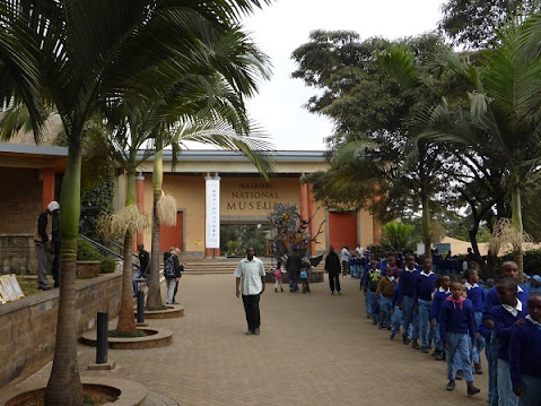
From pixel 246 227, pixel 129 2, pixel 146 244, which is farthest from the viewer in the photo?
pixel 246 227

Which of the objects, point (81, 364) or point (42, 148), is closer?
point (81, 364)

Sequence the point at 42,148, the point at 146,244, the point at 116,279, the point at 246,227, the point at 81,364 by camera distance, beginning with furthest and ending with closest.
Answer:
1. the point at 246,227
2. the point at 146,244
3. the point at 42,148
4. the point at 116,279
5. the point at 81,364

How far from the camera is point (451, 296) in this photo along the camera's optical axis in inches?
263

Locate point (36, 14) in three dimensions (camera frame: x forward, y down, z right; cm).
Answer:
(475, -174, -216)

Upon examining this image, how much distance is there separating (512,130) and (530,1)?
21.2ft

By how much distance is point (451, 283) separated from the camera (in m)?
7.15

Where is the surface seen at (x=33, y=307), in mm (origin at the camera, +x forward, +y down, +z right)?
(6803, 1378, -3147)

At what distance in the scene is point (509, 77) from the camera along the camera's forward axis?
10.0 meters

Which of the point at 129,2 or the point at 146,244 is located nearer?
the point at 129,2

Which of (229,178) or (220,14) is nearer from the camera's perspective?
(220,14)

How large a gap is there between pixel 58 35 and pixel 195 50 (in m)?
1.30

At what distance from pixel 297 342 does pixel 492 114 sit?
5871 mm

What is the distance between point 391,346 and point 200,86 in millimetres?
5590

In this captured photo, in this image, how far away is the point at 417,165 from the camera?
1408cm

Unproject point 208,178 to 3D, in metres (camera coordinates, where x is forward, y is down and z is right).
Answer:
(31.39, -1.50, -3.76)

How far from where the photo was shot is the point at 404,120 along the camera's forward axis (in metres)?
13.2

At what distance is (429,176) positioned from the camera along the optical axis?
14779mm

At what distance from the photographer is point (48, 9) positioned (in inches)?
186

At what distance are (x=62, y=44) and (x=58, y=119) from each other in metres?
16.8

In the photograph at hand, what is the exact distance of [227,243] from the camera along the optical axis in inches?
1995

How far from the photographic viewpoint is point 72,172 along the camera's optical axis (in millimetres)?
5010

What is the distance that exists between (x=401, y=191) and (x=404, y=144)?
1.75 metres
